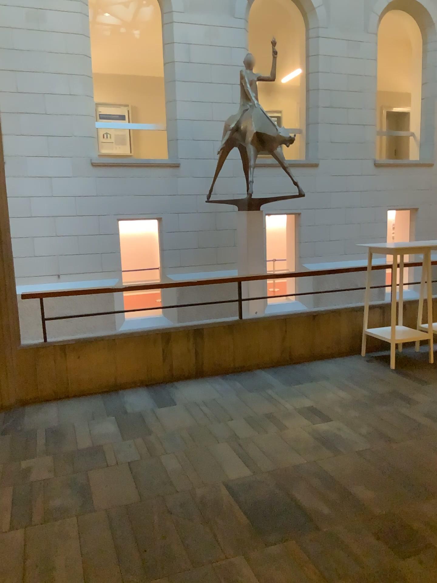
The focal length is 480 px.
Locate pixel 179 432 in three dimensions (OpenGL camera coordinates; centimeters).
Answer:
(-27, -105, -344)

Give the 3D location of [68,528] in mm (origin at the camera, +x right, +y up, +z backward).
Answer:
(-744, -1212, -2410)

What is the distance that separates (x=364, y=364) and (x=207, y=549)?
9.90 feet

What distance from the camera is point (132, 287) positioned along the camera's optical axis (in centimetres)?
450

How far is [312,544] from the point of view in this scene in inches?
88.6

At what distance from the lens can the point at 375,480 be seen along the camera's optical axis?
2.74 m

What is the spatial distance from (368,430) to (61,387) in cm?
256

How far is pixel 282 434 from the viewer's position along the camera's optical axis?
3.35 meters

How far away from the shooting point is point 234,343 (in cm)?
477

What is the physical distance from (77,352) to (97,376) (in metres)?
0.28

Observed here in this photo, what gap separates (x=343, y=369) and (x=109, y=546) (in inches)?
119

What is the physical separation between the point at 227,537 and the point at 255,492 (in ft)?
1.30

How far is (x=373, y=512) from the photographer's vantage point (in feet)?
8.07

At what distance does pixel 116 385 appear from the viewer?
4.39 metres

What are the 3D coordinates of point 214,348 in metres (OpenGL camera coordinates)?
(-0.03, -0.62, -4.70)

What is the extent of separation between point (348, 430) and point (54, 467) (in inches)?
77.3

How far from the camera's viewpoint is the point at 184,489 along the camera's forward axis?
8.93ft

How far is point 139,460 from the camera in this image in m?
3.06
